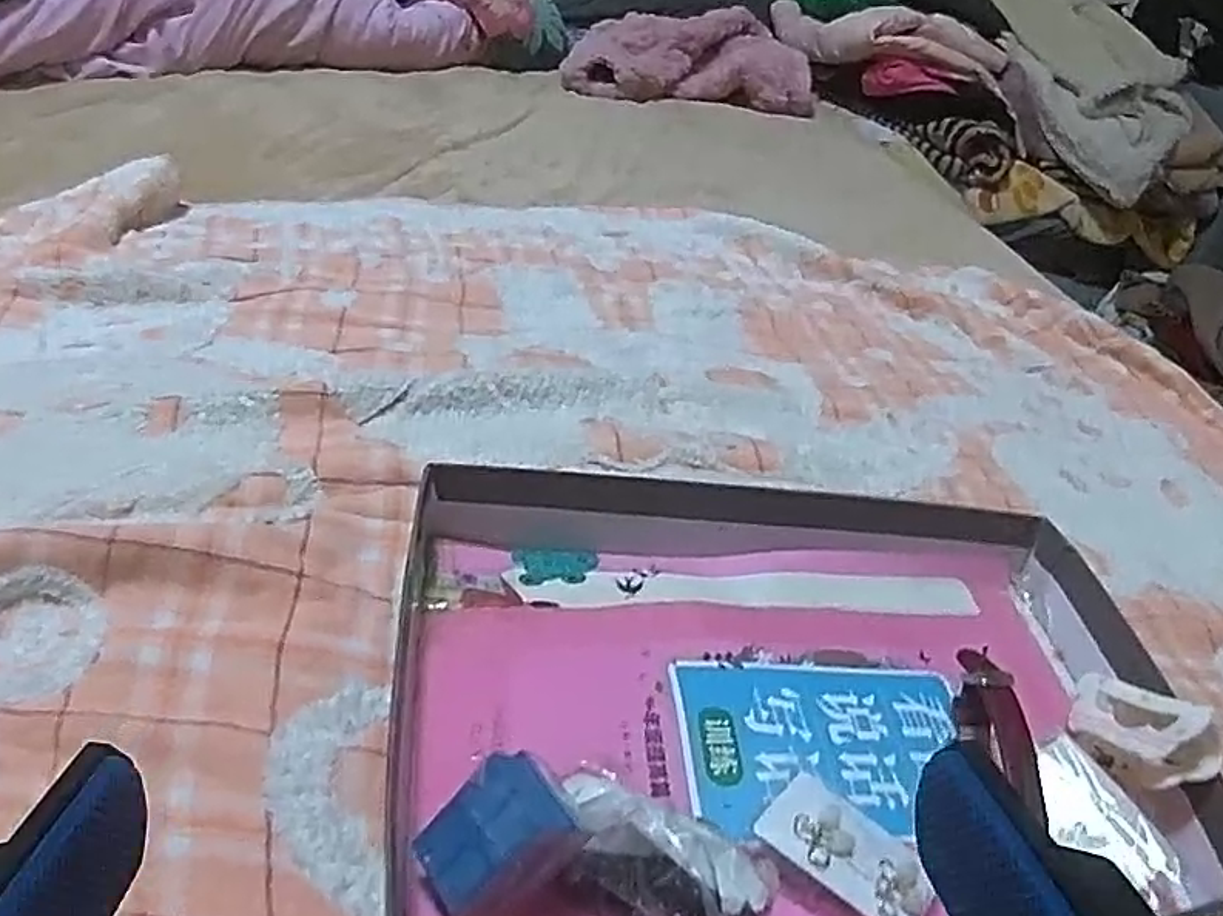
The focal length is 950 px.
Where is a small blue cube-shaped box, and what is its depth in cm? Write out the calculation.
Pixel: (505, 833)
Opposite edges: (450, 800), (539, 889)
Size in pixels = √((539 - 450)² + (889 - 800)²) = 126 px
Physical size ≈ 3.5 cm
Distance from the camera = focal length · physical size / size in pixels = 950 · 3.5 / 126 = 26.4 cm
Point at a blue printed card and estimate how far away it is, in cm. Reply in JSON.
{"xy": [753, 722], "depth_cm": 33.5}
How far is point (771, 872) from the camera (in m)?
0.279
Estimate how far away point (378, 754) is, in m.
0.310
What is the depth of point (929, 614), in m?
0.408
